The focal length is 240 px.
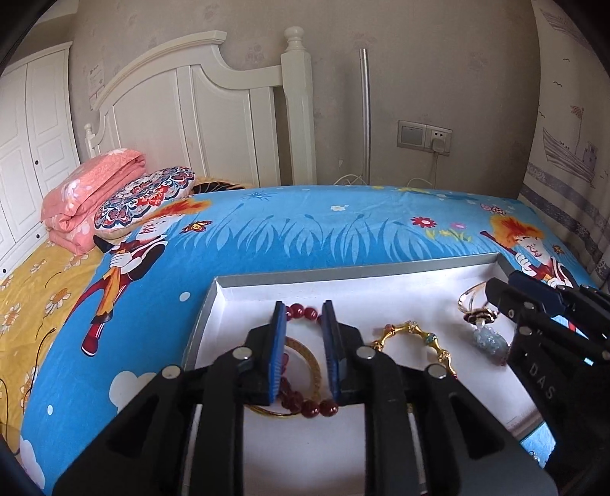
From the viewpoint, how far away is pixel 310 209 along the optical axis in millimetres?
348

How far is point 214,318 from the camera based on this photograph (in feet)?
0.575

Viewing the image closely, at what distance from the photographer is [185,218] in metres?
0.342

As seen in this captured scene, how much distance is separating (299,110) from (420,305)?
2.091 feet

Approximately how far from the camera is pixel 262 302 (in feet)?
0.648

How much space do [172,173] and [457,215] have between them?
0.745m

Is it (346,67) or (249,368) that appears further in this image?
(346,67)

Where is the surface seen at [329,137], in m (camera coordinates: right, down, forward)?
(0.081, -0.365, 0.695)

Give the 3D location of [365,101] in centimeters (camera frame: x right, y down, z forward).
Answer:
(16.4, -40.1, 52.3)

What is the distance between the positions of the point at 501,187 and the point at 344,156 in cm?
57.3

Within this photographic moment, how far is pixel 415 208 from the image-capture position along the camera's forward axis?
341 millimetres

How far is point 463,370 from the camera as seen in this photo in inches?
5.19

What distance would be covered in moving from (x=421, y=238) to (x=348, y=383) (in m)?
0.255

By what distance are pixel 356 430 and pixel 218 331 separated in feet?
0.418

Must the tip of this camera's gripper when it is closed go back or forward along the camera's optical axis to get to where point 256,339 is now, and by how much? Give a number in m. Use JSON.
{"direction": "back", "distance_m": 0.043}

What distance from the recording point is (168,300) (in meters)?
0.215

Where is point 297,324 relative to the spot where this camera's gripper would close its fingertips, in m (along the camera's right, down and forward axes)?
(-0.005, 0.024, 0.052)

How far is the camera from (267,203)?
36.3cm

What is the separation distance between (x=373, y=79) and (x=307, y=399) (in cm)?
76.0

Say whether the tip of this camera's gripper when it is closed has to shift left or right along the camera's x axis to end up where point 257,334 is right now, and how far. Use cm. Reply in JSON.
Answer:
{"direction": "left", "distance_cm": 1.9}

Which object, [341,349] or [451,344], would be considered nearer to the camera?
[341,349]

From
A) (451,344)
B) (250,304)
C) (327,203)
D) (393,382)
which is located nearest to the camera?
(393,382)

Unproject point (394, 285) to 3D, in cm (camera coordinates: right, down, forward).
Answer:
(8.1, 3.0, 19.9)

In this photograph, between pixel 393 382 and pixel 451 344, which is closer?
pixel 393 382

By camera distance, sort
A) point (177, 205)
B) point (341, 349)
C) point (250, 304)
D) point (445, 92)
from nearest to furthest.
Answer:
1. point (341, 349)
2. point (250, 304)
3. point (177, 205)
4. point (445, 92)

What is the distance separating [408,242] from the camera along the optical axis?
270 mm

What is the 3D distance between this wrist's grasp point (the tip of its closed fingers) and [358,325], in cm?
6.7
